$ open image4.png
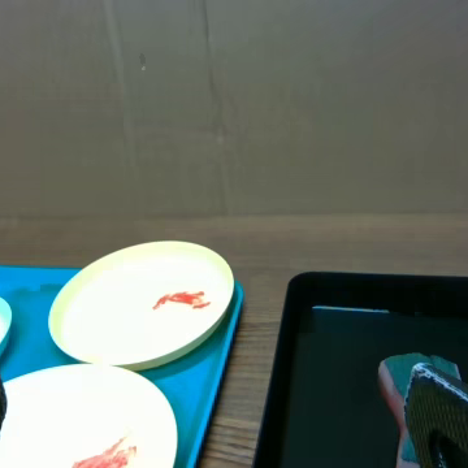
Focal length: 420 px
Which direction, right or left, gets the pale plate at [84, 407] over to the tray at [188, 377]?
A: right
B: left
A
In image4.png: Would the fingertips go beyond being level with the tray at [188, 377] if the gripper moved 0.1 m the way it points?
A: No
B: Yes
A
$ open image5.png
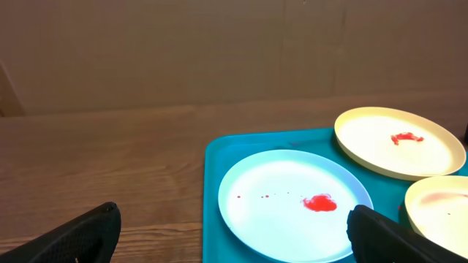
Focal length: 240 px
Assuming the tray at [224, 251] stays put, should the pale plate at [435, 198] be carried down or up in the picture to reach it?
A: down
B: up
A
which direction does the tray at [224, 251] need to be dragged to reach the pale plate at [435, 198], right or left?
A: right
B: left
A
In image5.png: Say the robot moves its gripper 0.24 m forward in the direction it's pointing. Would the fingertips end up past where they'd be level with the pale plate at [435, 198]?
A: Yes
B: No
A
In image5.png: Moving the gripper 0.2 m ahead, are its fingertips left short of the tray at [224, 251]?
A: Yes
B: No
B
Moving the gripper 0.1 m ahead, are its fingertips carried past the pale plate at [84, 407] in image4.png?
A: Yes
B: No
B
